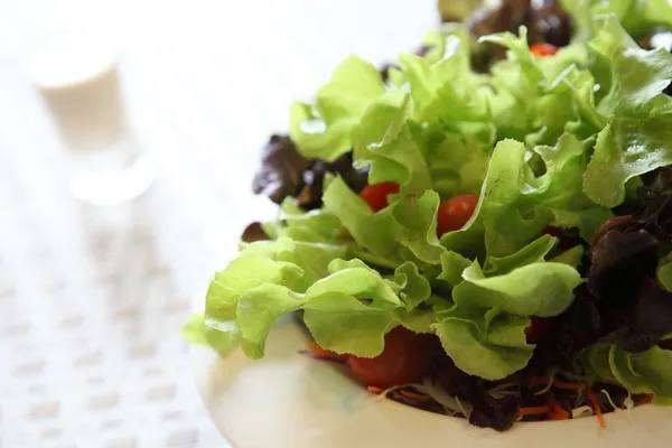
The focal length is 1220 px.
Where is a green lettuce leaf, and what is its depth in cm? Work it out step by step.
Position in the image: (501, 308)
Endpoints: (449, 355), (552, 243)
Size in pixels = √((552 − 449)² + (355 − 243)²) = 152 px
True size ≈ 4.5 cm
Distance from the camera = focal length × true size / size in pixels = 1220 × 4.5 / 152 = 36.1 cm
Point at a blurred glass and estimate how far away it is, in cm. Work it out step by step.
Position in the image: (92, 117)
Endpoints: (63, 36), (121, 202)
Size in pixels = √((121 − 63)² + (202 − 36)²) = 176 px
True size ≈ 8.5 cm
Distance from the camera = focal length × true size / size in pixels = 1220 × 8.5 / 176 = 58.9 cm
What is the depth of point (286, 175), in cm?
44.8
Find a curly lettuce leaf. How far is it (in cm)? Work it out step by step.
Position in the image: (320, 306)
Endpoints: (193, 317), (430, 310)
Size in pixels = √((430 − 193)² + (317 − 310)²) = 237 px
True size ≈ 7.2 cm
Distance from the camera = focal length × true size / size in pixels = 1220 × 7.2 / 237 = 37.1 cm
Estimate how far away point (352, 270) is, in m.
0.36
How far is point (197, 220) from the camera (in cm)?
56.7
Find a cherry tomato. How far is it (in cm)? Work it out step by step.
Position in the image: (394, 360)
Endpoints: (357, 378), (431, 342)
Size in pixels = √((431 − 357)² + (378 − 342)²) = 82 px
True size ≈ 2.6 cm
Distance from the camera = focal length × true size / size in pixels = 1220 × 2.6 / 82 = 38.7 cm
